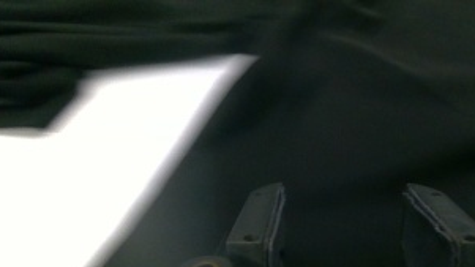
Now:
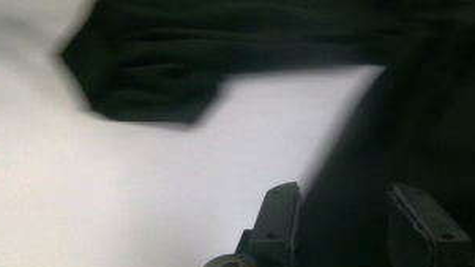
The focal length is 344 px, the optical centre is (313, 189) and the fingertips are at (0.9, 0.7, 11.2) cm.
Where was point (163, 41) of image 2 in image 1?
[4, 36]
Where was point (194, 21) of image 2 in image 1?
[41, 13]
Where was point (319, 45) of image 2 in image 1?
[183, 34]
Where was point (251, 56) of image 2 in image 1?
[111, 49]
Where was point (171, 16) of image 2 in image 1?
[11, 7]
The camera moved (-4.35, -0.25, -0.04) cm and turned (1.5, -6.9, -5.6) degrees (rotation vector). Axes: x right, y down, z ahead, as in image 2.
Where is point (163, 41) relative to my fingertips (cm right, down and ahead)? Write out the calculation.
In image 1: (4, 36)
Lens distortion: small
Without the rotation = (4, 36) rotated by (-1.5, 6.9, 5.6) degrees = (88, 35)
Disparity in x = 88 − 163 = -75 px
Pixels from centre = 88 − 313 = -225 px
Depth = (focal length × move right − pixels from centre × move ahead) / disparity = (344 × (-4.35) − (-225) × (-0.04)) / (-75) = (-1496.4 − 9) / (-75) = -1505.4 / (-75) = 20.1 cm
Right of the camera = (x − centre x) × depth / focal length = (163 − 313) × 20.1 / 344 = -8.8 cm
Down from the camera = (y − centre y) × depth / focal length = (41 − 189) × 20.1 / 344 = -8.6 cm
Offset = (right, down, depth) − fingertips = (-8.8, -8.6, 20.1) − (0.9, 0.7, 11.2) = (-9.7, -9.3, 8.9) cm
Is that point where the fingertips would close? no
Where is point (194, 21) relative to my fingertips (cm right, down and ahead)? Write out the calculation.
In image 1: (41, 13)
Lens distortion: small
Without the rotation = (41, 13) rotated by (-1.5, 6.9, 5.6) degrees = (121, 16)
Disparity in x = 121 − 194 = -73 px
Pixels from centre = 121 − 313 = -192 px
Depth = (focal length × move right − pixels from centre × move ahead) / disparity = (344 × (-4.35) − (-192) × (-0.04)) / (-73) = (-1496.4 − 7.68) / (-73) = -1504.08 / (-73) = 20.6 cm
Right of the camera = (x − centre x) × depth / focal length = (194 − 313) × 20.6 / 344 = -7.1 cm
Down from the camera = (y − centre y) × depth / focal length = (21 − 189) × 20.6 / 344 = -10.1 cm
Offset = (right, down, depth) − fingertips = (-7.1, -10.1, 20.6) − (0.9, 0.7, 11.2) = (-8.0, -10.8, 9.4) cm
Is that point where the fingertips would close? no
